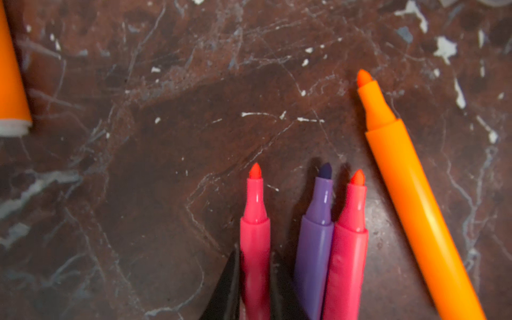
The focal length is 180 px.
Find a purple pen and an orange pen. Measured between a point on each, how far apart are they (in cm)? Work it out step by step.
Purple pen: pixel (315, 244), depth ≈ 8.3 cm
Orange pen: pixel (415, 200), depth ≈ 7.9 cm
Difference across the image ≈ 4.7 cm
Depth difference = 8.3 - 7.9 = 0.4 cm
Total distance = √(difference across the image² + depth difference²) = √(4.7² + 0.4²) = 4.7 cm
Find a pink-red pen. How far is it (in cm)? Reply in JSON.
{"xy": [255, 222], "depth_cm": 8.4}
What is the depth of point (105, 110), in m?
0.102
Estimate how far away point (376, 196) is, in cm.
9.2
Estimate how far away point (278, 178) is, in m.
0.096
